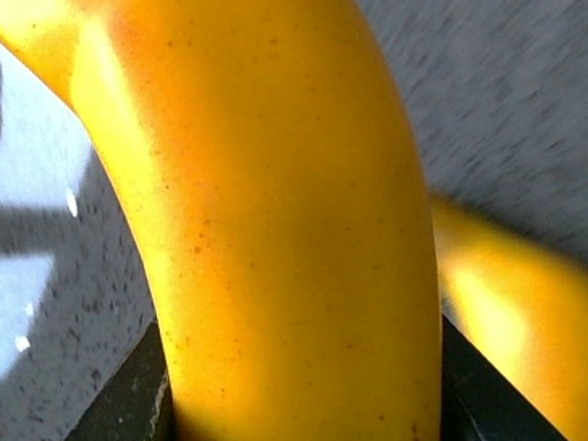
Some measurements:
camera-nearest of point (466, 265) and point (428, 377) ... point (428, 377)
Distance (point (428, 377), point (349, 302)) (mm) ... 13
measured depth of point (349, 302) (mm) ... 67
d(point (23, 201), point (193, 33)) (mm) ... 154
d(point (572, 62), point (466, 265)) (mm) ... 54
